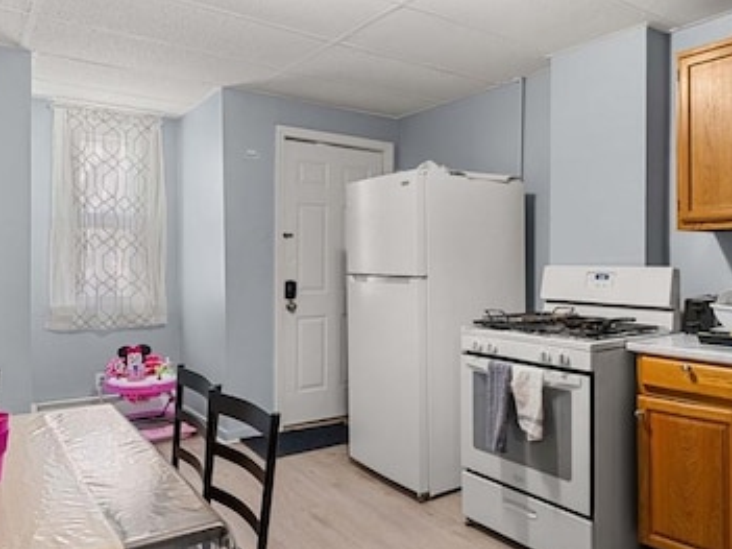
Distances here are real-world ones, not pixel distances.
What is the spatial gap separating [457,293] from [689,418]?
4.81 feet

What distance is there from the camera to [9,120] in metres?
3.56

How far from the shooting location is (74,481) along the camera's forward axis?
1.49 metres

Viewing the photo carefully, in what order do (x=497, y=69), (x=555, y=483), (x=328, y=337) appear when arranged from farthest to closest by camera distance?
1. (x=328, y=337)
2. (x=497, y=69)
3. (x=555, y=483)

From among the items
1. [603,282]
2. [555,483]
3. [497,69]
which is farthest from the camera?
[497,69]

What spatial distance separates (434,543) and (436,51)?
7.97ft

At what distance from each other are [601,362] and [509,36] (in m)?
1.70

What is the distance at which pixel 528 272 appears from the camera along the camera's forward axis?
3.73m

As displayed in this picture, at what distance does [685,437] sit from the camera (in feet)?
7.01

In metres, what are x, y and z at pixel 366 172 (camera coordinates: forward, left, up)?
(4.79, -0.03, 0.77)

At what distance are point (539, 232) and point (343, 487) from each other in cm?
181

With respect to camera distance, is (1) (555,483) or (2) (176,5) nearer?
(1) (555,483)

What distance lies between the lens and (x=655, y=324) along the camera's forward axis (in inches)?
105

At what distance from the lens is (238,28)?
3166mm

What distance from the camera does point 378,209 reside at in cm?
357

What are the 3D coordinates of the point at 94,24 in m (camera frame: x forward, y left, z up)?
(3.21, 1.24, 1.18)

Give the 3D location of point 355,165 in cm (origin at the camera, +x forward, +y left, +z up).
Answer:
(475, 5, 80)

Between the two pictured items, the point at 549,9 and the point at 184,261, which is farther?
the point at 184,261

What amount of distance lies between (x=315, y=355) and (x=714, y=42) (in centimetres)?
319

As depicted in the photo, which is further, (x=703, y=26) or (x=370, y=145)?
(x=370, y=145)

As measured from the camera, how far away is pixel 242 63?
147 inches

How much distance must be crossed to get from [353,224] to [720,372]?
7.55 ft

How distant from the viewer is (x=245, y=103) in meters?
4.35
